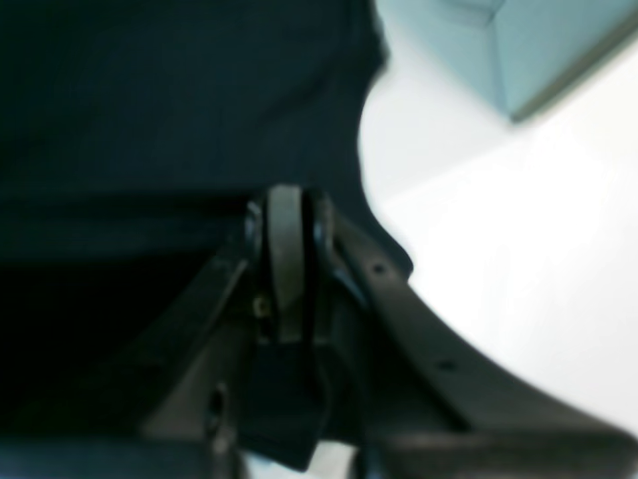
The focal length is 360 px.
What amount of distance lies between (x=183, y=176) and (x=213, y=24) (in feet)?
0.397

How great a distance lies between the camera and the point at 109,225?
0.176m

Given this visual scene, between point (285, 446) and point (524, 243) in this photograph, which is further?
point (524, 243)

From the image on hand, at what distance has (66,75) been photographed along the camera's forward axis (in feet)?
0.645

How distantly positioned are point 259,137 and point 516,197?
0.619ft

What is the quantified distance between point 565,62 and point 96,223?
0.982ft

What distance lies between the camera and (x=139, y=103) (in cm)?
20.3

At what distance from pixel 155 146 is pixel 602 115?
359 millimetres

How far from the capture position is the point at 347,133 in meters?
0.245

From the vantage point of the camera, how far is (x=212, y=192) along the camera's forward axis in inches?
7.64

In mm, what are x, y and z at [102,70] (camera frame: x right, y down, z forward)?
(-125, -97, 203)

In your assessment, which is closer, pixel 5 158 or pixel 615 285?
pixel 5 158

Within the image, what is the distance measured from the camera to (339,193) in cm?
21.9

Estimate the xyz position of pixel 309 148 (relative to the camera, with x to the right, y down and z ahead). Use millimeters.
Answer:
(-6, -54, 219)

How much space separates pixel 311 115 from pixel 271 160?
4.5 centimetres

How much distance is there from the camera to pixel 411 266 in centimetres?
23.1

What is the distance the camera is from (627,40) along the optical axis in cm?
22.0

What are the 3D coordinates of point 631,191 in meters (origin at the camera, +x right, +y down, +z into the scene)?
(0.251, -0.039, 0.302)

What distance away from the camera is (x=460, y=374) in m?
0.056

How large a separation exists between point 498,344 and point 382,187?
0.401 ft
